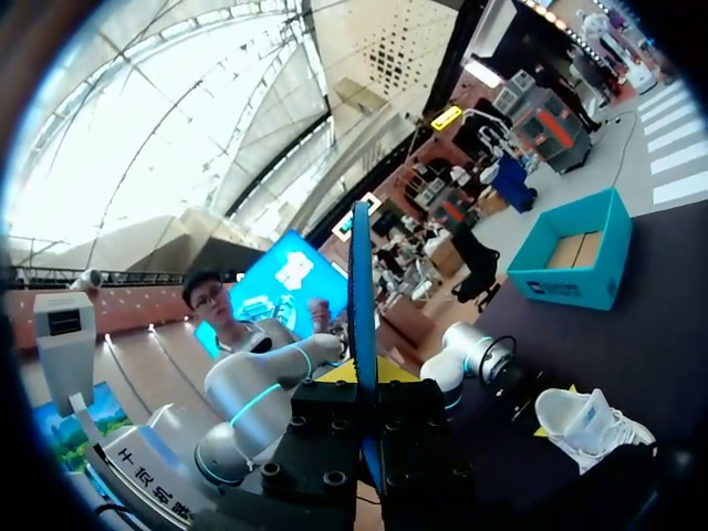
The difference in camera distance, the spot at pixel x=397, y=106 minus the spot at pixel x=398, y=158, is -1.30m.
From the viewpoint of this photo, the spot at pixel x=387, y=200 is 6.60m away.
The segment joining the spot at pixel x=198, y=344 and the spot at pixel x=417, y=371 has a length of 3.10m.
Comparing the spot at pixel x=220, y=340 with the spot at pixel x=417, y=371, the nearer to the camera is the spot at pixel x=220, y=340.
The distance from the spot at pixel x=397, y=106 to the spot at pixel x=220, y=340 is 6.82m.
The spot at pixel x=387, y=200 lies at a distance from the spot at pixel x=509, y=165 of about 4.13m.
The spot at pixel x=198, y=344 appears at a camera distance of 2.70m.
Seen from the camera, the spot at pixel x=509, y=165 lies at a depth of 2.82m.
